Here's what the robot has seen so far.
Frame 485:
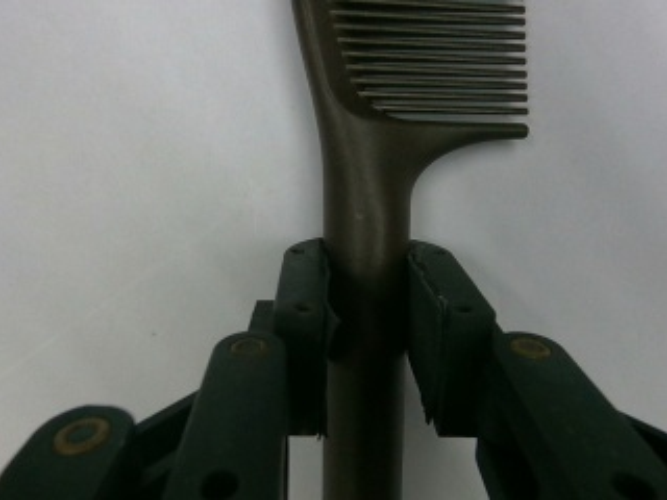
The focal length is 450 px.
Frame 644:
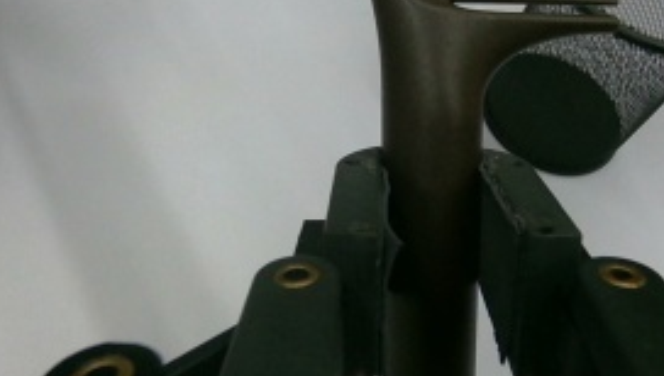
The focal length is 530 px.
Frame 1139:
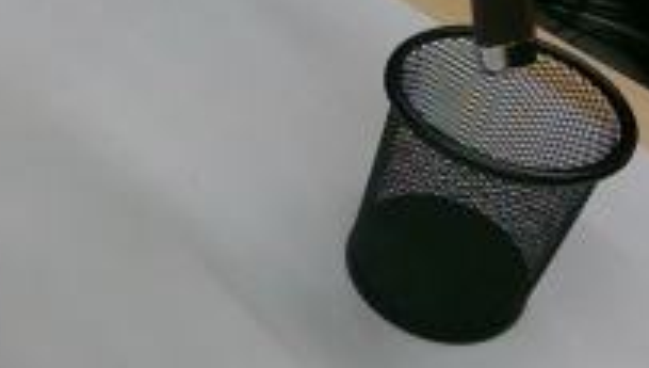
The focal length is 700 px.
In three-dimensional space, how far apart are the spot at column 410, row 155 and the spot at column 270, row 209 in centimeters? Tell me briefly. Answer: Approximately 10.5 cm.
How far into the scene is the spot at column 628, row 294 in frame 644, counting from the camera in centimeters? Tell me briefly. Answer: Approximately 6.1 cm.
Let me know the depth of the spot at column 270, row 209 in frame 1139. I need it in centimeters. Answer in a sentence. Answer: The depth is 33.0 cm.
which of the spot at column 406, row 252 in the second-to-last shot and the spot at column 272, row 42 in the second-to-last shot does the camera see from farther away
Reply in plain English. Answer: The spot at column 272, row 42 in the second-to-last shot, by depth.
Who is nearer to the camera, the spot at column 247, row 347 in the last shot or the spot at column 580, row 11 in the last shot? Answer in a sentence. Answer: The spot at column 247, row 347 in the last shot is nearer.
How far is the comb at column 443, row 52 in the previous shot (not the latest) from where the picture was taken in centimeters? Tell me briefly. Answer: About 7.5 cm.
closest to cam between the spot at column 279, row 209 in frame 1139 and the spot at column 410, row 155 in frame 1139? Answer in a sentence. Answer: The spot at column 410, row 155 in frame 1139 is closest.
